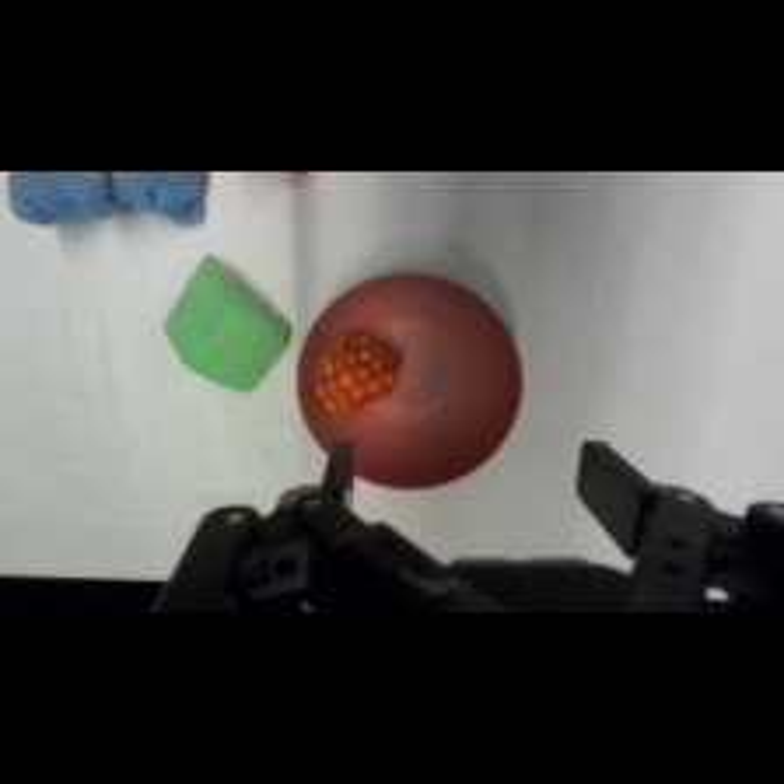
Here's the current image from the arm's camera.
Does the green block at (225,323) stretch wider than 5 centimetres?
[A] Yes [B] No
A
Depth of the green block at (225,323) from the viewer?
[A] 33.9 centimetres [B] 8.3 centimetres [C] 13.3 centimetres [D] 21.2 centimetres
A
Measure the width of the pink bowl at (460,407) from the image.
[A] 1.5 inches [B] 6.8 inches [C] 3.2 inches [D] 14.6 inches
B
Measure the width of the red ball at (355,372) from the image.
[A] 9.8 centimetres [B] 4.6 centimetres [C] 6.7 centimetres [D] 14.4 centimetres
C
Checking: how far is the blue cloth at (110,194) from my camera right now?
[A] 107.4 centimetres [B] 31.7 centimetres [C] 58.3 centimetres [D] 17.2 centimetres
B
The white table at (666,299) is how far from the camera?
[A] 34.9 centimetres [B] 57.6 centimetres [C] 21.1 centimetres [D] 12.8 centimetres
A
